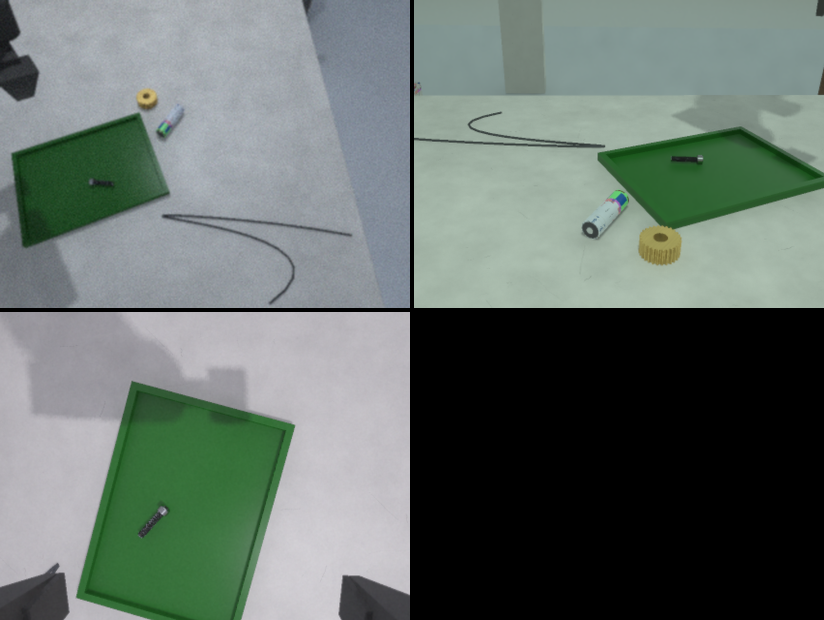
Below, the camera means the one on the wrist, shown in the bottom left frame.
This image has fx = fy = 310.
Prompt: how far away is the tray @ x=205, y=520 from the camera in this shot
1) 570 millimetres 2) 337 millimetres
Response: 2) 337 millimetres

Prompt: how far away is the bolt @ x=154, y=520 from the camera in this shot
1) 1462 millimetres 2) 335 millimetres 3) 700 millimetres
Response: 2) 335 millimetres

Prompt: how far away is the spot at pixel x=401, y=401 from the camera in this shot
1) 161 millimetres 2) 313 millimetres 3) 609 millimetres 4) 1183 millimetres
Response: 2) 313 millimetres

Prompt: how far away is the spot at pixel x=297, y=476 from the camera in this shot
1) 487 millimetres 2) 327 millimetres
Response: 2) 327 millimetres

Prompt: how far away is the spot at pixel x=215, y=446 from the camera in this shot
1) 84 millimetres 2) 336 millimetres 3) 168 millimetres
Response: 2) 336 millimetres

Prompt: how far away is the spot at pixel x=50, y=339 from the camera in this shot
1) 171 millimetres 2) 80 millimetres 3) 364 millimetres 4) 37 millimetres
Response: 3) 364 millimetres

